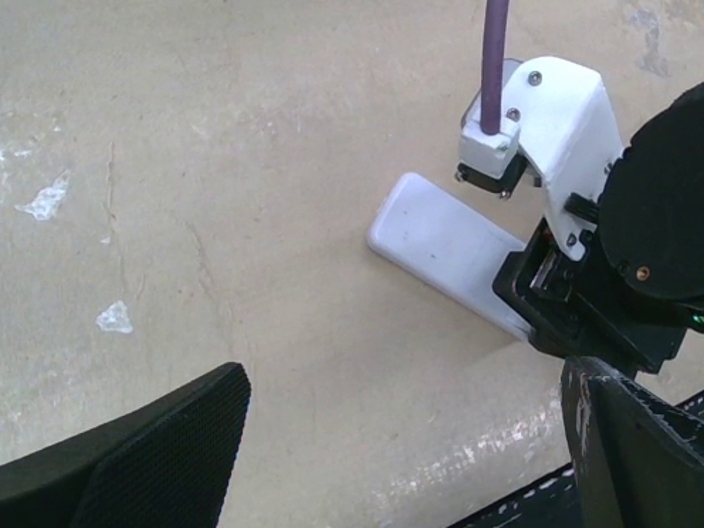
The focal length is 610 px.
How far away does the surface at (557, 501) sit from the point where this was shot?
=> 37.5 cm
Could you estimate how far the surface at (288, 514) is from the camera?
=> 34.4 cm
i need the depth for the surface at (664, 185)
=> 15.9 cm
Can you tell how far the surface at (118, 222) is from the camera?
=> 34.8 cm
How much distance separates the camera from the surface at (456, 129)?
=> 40.1 cm
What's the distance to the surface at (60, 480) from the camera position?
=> 8.1 cm
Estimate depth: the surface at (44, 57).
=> 35.3 cm
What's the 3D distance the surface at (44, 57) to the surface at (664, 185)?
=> 32.8 cm
